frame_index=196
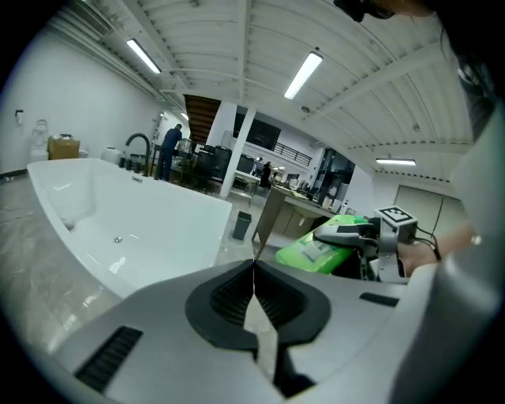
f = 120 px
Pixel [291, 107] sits 2.66 meters from the camera.
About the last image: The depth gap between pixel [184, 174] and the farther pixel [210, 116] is 0.71 meters.
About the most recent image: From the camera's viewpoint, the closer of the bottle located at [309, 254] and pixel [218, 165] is the bottle located at [309, 254].
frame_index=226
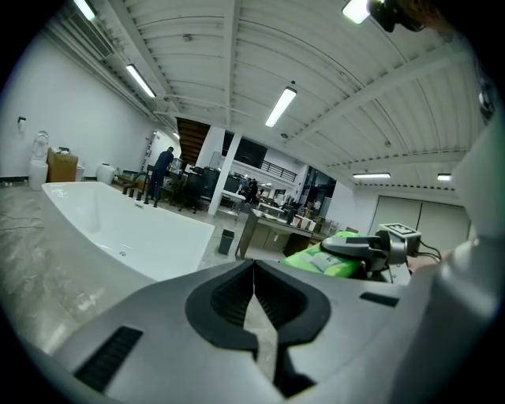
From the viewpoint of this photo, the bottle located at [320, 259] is 0.16 meters away.
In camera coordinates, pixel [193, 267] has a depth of 0.48 meters.
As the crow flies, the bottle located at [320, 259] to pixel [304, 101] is 2.75 meters.
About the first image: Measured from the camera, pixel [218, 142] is 4.08 meters away.
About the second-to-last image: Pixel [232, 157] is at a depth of 3.19 meters.
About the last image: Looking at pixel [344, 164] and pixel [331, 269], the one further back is pixel [344, 164].
